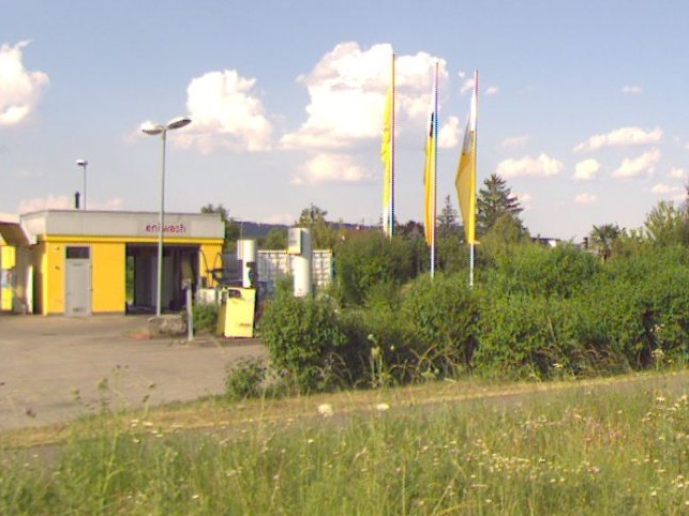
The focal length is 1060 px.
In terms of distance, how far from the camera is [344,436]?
677 cm

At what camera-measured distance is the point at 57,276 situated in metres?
46.6

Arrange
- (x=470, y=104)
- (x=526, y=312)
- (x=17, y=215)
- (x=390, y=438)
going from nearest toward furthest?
1. (x=390, y=438)
2. (x=526, y=312)
3. (x=470, y=104)
4. (x=17, y=215)

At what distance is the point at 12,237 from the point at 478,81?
2253cm

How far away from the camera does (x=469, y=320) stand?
1577 centimetres

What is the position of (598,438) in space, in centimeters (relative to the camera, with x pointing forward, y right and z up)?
(736, 180, -123)

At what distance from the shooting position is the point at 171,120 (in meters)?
30.7

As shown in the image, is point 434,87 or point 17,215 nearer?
point 434,87

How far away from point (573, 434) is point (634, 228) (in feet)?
235

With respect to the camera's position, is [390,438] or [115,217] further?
[115,217]

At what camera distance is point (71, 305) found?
153 feet

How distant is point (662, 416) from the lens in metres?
7.82

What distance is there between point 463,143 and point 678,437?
33702 millimetres

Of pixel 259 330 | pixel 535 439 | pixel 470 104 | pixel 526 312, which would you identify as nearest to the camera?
pixel 535 439

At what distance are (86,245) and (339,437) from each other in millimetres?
41411

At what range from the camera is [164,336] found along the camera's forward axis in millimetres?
30259

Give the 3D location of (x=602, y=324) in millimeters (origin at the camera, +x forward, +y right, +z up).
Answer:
(16641, 4129, -1015)

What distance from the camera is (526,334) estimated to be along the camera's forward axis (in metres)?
15.3

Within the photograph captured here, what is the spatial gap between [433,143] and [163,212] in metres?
15.3

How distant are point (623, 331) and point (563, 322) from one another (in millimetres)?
1508

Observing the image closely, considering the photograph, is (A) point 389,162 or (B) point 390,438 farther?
(A) point 389,162

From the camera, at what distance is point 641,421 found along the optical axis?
7269 millimetres

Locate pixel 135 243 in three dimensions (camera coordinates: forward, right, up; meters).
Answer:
(48.22, -9.17, 0.64)
